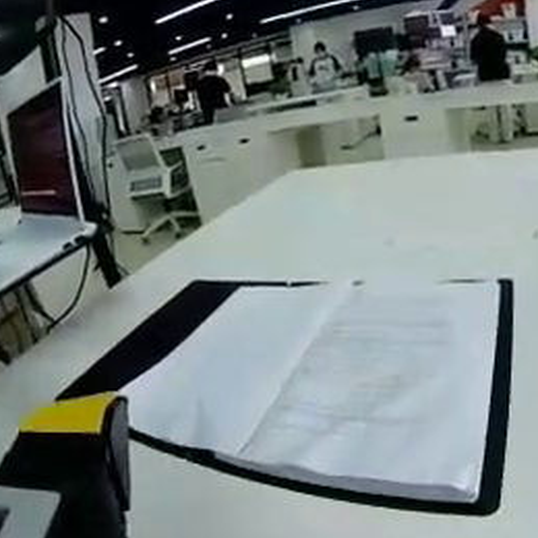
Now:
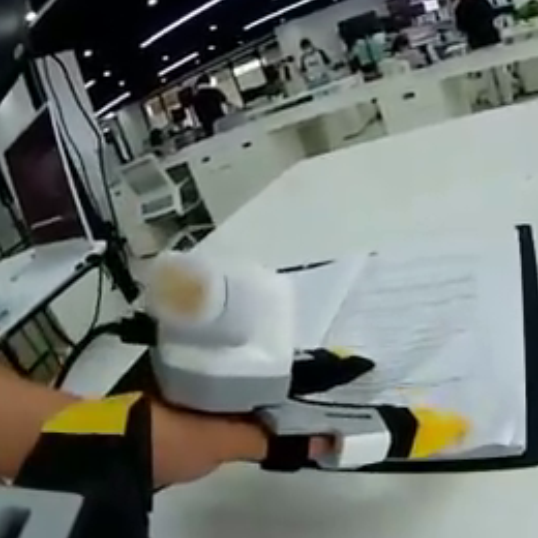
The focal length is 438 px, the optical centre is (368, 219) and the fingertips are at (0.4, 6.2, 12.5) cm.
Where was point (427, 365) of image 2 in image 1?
[395, 402]
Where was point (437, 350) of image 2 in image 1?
[406, 390]
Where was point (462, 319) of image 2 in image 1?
[434, 364]
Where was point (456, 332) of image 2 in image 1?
[426, 375]
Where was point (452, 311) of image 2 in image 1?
[425, 354]
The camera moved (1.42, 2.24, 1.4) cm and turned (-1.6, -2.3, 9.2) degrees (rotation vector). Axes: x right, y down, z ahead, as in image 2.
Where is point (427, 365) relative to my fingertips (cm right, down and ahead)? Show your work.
Match in image 1: (395, 402)
Lens distortion: too large to triangulate
Depth by eye ≈ 32.4 cm
Right of the camera ≈ 4.6 cm
Down from the camera ≈ 11.3 cm
From the fingertips = (right, down, depth) − fingertips = (4.6, 11.3, 32.4) − (0.4, 6.2, 12.5) = (4.2, 5.1, 19.9) cm
Between the fingers? no
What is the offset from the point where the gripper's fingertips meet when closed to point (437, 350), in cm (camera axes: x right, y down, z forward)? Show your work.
Match in image 1: (406, 390)
Lens distortion: too large to triangulate
Depth by eye ≈ 33.5 cm
Right of the camera ≈ 5.5 cm
Down from the camera ≈ 10.4 cm
From the fingertips = (right, down, depth) − fingertips = (5.5, 10.4, 33.5) − (0.4, 6.2, 12.5) = (5.1, 4.2, 21.0) cm
Between the fingers? no
